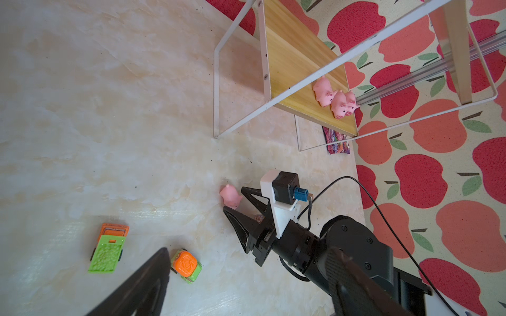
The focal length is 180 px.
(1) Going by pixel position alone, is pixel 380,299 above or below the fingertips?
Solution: below
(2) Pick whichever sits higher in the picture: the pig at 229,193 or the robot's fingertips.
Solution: the pig at 229,193
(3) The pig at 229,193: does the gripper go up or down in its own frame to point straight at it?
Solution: down
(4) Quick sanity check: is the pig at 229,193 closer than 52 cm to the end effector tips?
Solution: yes
